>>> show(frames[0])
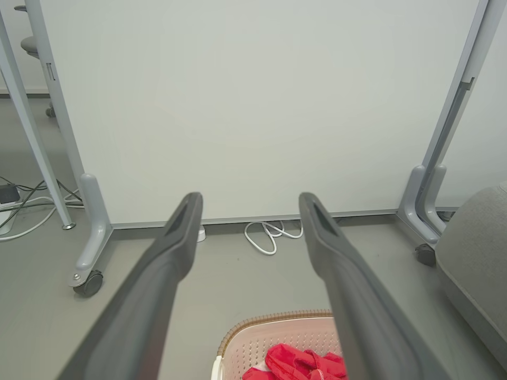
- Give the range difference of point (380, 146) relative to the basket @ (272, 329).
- roughly 272 mm
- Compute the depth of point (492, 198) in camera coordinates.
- roughly 498 mm
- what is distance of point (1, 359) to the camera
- roughly 512 mm
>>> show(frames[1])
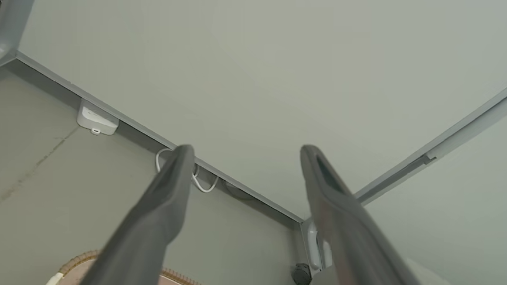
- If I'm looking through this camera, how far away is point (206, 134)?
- roughly 755 mm
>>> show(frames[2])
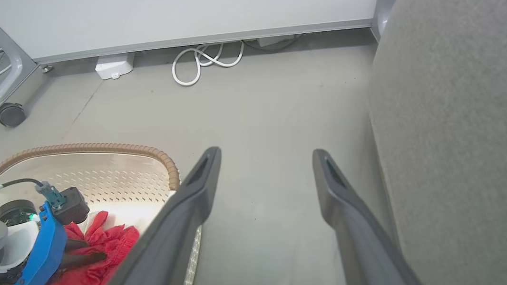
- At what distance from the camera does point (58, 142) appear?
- roughly 562 mm
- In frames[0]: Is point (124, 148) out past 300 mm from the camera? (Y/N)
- Y
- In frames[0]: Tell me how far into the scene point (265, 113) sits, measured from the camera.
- roughly 641 mm
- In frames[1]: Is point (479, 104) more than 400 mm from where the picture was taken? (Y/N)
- Y
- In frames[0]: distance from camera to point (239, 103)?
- roughly 622 mm
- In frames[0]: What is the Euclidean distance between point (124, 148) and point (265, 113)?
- roughly 364 mm
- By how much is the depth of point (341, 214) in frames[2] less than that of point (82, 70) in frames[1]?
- 580 mm
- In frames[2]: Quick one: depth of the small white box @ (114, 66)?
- roughly 665 mm
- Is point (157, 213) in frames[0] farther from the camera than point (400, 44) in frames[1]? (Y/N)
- Y
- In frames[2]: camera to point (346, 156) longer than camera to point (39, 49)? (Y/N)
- N
